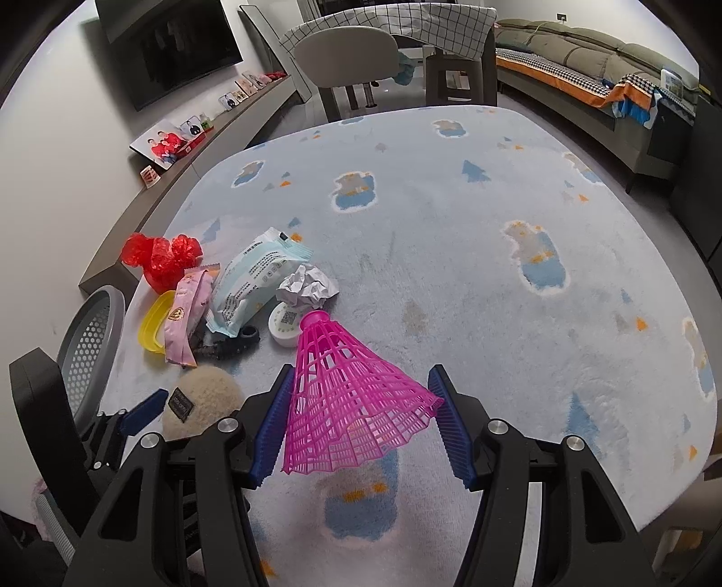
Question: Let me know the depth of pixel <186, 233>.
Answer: Around 35.5 cm

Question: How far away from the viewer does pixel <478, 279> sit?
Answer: Around 20.9 cm

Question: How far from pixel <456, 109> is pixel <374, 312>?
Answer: Around 48.4 cm

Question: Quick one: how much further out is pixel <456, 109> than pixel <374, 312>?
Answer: Around 21.1 cm

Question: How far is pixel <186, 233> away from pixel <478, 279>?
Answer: Around 40.3 cm

